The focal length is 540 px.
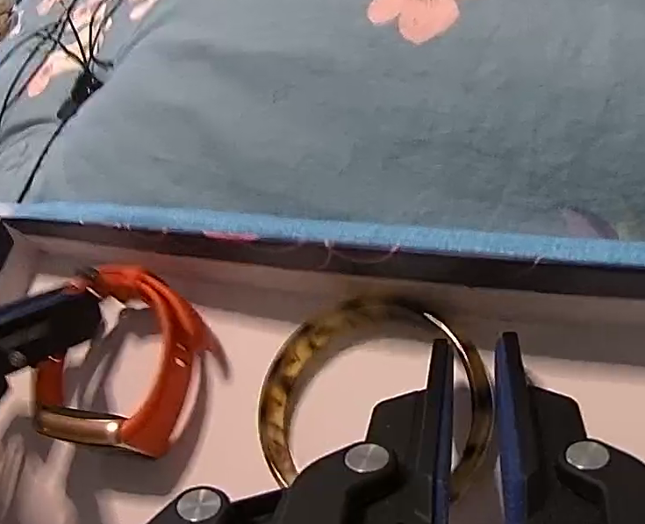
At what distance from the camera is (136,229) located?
0.557ft

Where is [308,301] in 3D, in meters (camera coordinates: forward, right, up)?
(0.154, -0.004, -0.011)

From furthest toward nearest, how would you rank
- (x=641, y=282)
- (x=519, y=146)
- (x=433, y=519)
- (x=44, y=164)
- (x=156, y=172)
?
(x=44, y=164) > (x=156, y=172) > (x=519, y=146) > (x=641, y=282) > (x=433, y=519)

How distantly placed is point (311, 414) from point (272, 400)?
0.01 meters

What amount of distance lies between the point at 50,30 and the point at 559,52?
800 mm

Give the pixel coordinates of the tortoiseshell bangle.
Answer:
(288, 369)

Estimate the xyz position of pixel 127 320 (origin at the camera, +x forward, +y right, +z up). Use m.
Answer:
(0.192, -0.074, -0.022)

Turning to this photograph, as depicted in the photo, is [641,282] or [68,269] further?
[68,269]

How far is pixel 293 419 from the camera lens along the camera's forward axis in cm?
14.4

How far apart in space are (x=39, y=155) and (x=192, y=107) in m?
0.28

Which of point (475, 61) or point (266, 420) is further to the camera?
point (475, 61)

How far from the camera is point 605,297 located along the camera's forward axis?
10.4 cm

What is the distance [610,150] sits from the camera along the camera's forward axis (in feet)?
0.77

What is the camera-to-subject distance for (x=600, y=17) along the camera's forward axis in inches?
9.78

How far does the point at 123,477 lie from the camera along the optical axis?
0.16 metres

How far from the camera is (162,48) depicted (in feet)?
1.33

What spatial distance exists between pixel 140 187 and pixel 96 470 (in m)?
0.25

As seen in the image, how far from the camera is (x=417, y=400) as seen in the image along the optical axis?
9.7 centimetres
